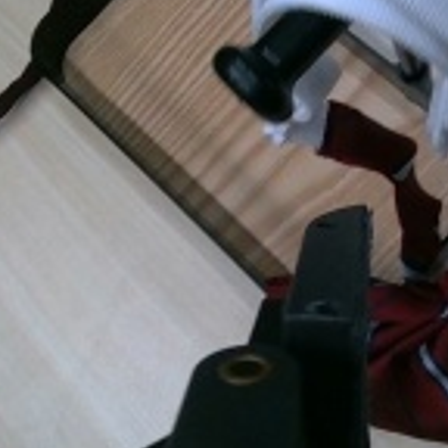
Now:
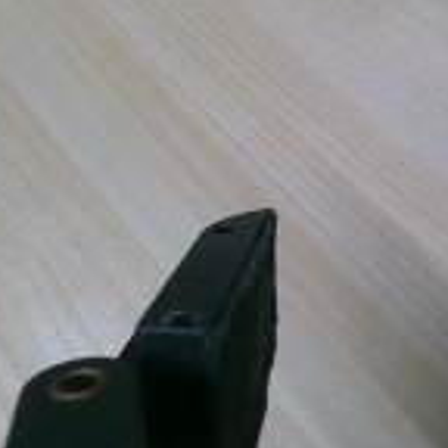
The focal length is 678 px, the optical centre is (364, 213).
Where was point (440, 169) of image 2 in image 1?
out of view
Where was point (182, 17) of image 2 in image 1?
[127, 399]
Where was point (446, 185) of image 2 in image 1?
out of view
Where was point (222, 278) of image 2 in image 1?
on the gripper
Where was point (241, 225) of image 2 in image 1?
on the gripper
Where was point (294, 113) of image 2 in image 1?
out of view
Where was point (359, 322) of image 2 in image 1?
out of view
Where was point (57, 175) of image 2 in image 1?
out of view
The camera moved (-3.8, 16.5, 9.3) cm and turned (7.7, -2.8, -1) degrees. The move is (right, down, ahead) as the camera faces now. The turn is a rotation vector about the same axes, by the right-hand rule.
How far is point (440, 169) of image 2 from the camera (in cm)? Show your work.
Match in image 1: out of view, so can't triangulate
Estimated depth: about 14.9 cm
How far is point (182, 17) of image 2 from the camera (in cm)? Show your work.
Match in image 1: (127, 399)
Lens distortion: small
Corrected for the turn = (127, 399) rotated by (-7.7, 2.8, 1) degrees = (149, 493)
Shift in y = 493 - 17 = 476 px
Pixels from centre = 493 - 213 = 280 px
Depth = (focal length * move down - pixels from centre * move ahead) / shift = (678 * 16.5 - 280 * 9.3) / 476 = (11187 - 2604) / 476 = 8583 / 476 = 18.0 cm
